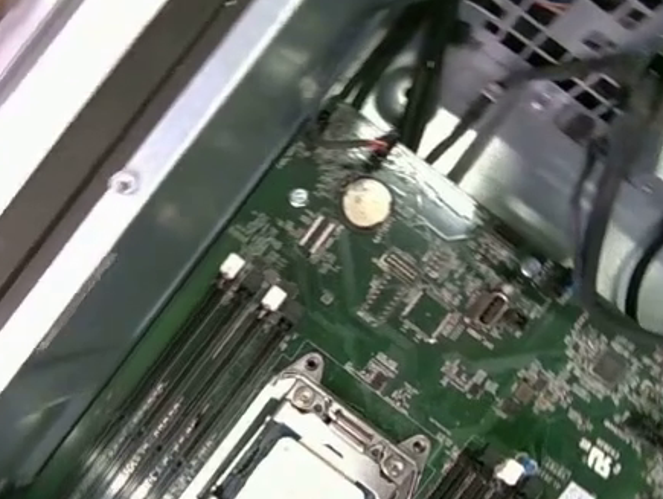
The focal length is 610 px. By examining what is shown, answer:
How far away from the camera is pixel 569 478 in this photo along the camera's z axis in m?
0.255

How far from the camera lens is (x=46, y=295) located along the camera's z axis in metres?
0.098

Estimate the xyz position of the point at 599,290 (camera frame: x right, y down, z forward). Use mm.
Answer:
(117, 19, 278)

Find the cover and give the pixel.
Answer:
[393, 467]

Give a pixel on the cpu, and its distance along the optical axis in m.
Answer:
(294, 473), 0.236 m

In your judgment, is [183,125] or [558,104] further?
[558,104]

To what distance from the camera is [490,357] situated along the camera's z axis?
257 mm

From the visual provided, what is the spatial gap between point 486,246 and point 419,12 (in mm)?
108

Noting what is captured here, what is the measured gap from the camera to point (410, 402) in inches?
9.90

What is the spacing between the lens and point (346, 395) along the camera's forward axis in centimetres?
25.0

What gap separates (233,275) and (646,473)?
19.0 cm

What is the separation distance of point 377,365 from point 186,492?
95 millimetres

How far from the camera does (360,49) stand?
27.1 cm

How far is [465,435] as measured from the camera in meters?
0.252

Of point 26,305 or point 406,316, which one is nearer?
point 26,305

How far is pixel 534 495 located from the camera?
0.235 m

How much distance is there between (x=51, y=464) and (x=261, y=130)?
0.529 ft

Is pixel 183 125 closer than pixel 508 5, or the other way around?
pixel 183 125

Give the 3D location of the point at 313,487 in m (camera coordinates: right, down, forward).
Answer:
(-0.007, 0.095, 0.236)
